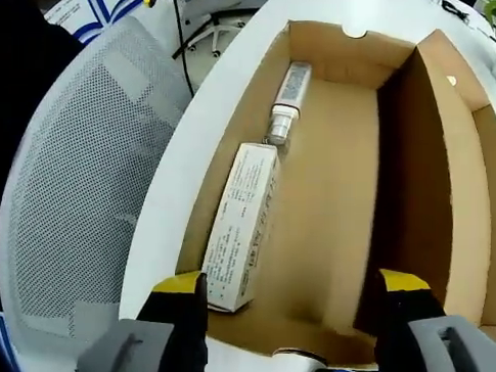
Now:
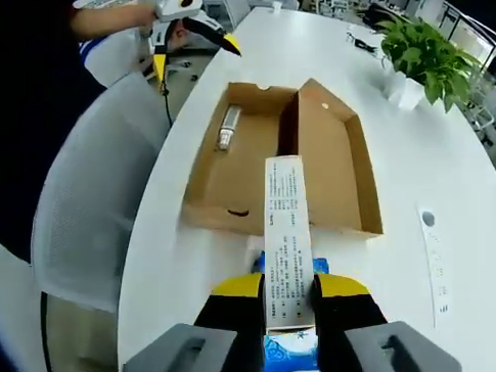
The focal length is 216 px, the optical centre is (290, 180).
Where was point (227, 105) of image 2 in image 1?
[287, 61]
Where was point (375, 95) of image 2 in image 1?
[488, 76]
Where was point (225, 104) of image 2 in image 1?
[283, 58]
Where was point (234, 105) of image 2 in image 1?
[300, 62]
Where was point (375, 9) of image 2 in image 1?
out of view
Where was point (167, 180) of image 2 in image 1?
[174, 198]
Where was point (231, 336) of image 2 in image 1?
on the gripper
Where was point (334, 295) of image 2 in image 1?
on the gripper
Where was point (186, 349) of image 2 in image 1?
on the gripper
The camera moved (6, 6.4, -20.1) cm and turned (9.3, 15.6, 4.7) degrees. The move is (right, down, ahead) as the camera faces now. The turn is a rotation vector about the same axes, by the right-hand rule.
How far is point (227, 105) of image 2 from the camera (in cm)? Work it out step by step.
In image 1: (287, 61)
Lens distortion: too large to triangulate
Depth by eye ≈ 44.8 cm
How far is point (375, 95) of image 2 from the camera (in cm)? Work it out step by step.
In image 1: (488, 76)
Lens distortion: too large to triangulate
Depth by eye ≈ 67.5 cm
